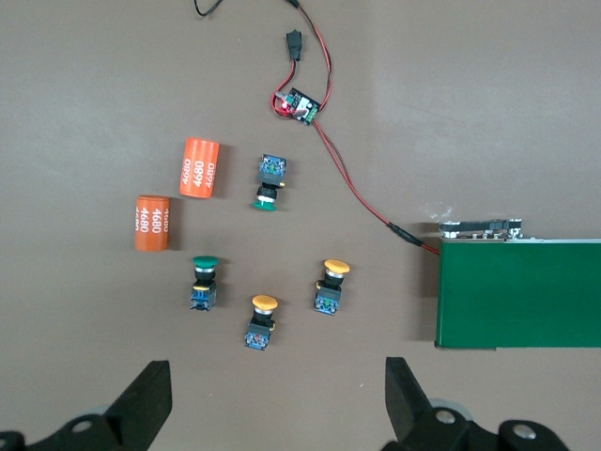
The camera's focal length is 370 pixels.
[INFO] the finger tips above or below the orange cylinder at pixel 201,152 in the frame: below
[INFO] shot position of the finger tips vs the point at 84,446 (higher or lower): higher
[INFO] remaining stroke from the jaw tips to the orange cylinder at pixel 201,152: 354 millimetres
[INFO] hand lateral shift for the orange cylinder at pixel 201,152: 132 millimetres to the left
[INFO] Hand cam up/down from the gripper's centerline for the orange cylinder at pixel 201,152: up
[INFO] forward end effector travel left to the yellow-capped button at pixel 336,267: 373 millimetres
